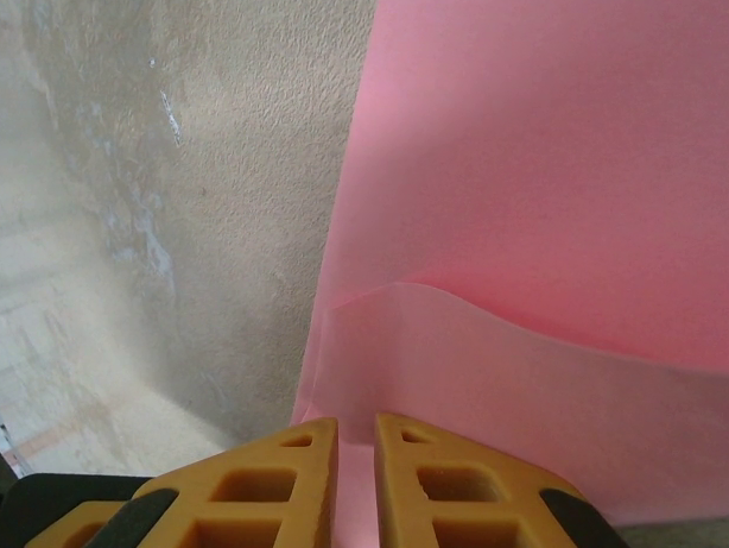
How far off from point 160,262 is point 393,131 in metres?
0.091

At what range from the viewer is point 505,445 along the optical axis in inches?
2.88

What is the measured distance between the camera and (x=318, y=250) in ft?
0.287

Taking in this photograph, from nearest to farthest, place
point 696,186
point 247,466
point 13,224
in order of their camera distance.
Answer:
point 696,186
point 247,466
point 13,224

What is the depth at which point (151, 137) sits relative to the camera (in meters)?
0.112

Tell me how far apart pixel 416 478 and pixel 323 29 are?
6.8cm

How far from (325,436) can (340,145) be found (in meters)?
0.049

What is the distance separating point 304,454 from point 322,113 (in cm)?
5.5

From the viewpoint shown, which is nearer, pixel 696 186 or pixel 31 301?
pixel 696 186

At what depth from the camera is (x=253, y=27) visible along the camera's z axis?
0.078 m

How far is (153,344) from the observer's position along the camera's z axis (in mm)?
158

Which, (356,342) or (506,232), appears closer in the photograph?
(506,232)

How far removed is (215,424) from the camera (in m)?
0.148

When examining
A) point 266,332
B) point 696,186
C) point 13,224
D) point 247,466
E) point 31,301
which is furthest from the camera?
point 31,301

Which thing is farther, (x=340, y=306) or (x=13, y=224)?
(x=13, y=224)

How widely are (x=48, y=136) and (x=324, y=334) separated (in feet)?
0.428

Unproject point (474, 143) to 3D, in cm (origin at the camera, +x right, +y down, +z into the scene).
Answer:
(1.4, -1.7, 6.1)

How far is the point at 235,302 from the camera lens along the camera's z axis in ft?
0.372

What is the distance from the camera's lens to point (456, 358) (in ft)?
0.245

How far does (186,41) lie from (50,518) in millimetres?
99

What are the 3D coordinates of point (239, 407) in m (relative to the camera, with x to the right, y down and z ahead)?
(-0.035, 0.038, 0.132)

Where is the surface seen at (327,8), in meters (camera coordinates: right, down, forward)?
(-0.005, -0.039, 0.068)

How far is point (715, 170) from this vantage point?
46mm
